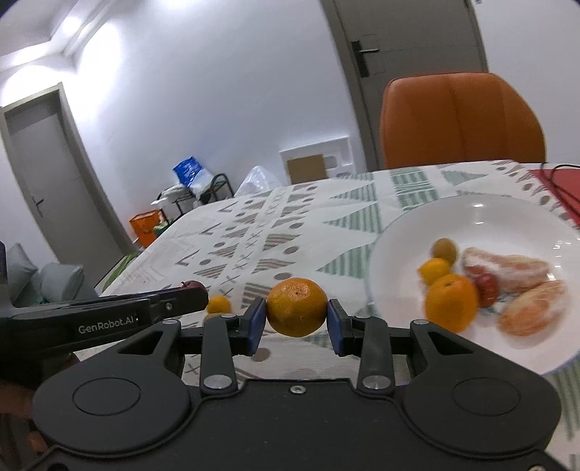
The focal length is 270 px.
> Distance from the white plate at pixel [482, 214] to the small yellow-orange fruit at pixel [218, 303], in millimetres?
That's roughly 278 mm.
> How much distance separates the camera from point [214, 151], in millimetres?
Its depth is about 1840 mm.
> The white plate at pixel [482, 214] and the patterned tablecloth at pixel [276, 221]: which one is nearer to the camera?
That would be the white plate.
